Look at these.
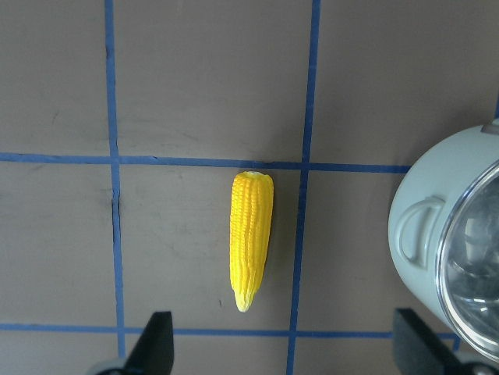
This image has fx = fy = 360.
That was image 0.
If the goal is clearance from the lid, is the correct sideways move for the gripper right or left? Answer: Left
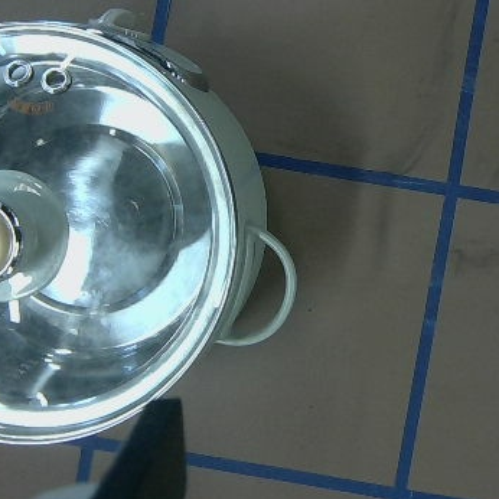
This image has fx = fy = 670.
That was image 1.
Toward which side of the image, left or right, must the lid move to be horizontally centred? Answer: Right
